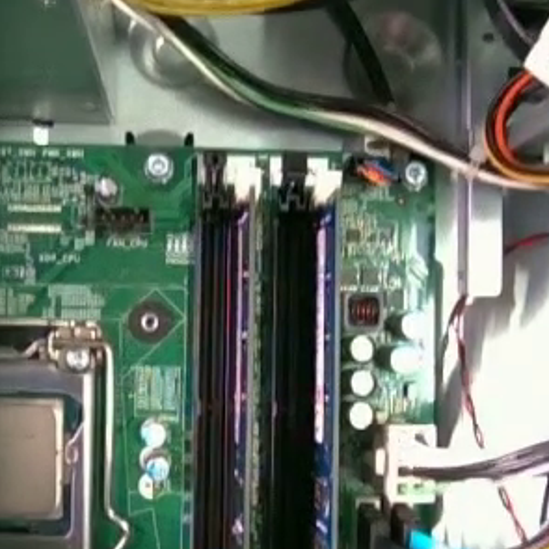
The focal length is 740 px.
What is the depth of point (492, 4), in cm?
15.3
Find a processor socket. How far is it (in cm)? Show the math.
Location: (10, 468)
Edge pixels: (7, 397), (7, 522)
Size in the image = 522 - 397 = 125 px
Physical size ~ 3.4 cm
Distance = focal length * physical size / size in the image = 740 * 3.4 / 125 = 20.1 cm
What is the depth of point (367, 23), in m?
0.22
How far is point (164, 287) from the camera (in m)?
0.21
